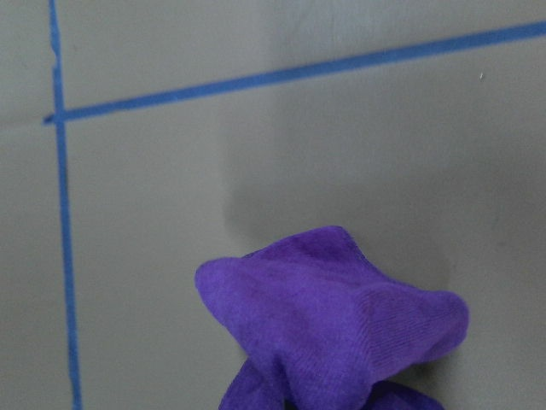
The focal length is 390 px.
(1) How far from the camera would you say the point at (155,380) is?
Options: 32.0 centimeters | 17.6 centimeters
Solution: 32.0 centimeters
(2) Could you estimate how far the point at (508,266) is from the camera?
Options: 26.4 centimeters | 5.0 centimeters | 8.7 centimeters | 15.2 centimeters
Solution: 26.4 centimeters
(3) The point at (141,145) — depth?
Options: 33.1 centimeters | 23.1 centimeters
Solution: 33.1 centimeters
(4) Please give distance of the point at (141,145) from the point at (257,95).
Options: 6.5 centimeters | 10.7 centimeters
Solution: 10.7 centimeters
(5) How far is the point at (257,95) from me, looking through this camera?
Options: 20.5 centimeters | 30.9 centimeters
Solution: 30.9 centimeters
